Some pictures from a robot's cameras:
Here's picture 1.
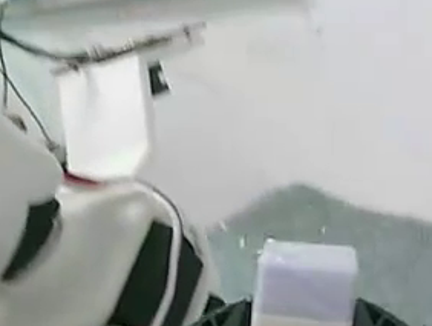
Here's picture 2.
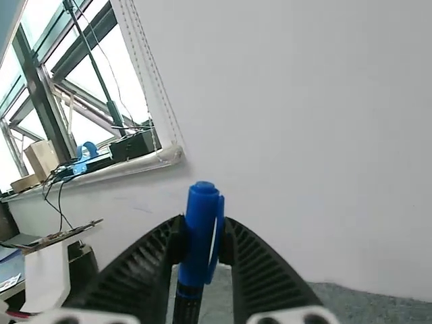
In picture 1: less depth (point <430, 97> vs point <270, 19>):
Point <430, 97>.
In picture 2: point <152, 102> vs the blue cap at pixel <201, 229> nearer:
The blue cap at pixel <201, 229>.
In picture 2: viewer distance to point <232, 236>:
115 millimeters.
